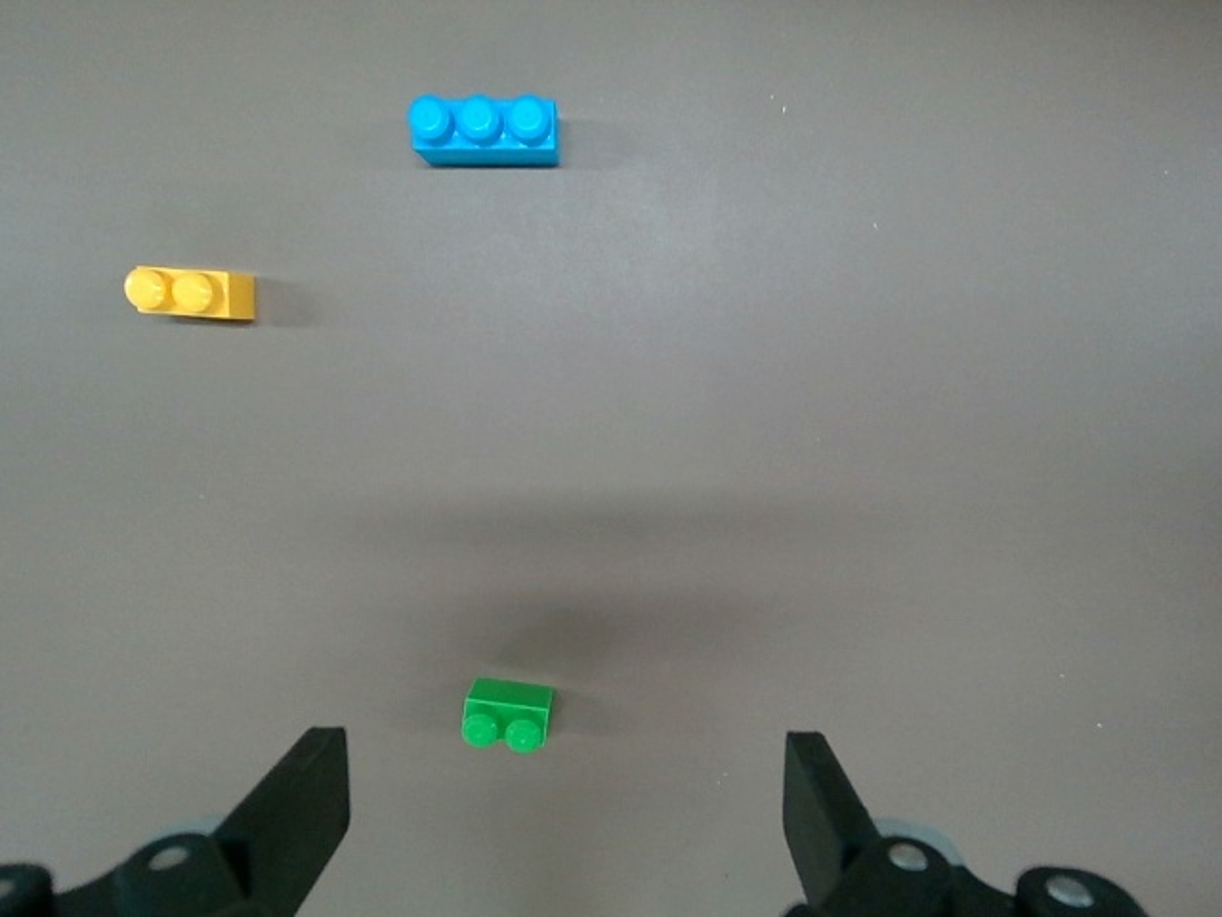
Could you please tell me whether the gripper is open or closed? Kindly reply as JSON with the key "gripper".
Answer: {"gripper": "open"}
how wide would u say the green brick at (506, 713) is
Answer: 64 mm
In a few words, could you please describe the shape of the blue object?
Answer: Rectangular block with round studs
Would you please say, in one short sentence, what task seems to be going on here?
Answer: The gripper seems to be getting ready to pick up toy bricks from a flat surface.
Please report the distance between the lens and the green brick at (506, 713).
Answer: 539 mm
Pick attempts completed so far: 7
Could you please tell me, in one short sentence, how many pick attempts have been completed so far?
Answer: So far, 7 pick attempts have been completed.
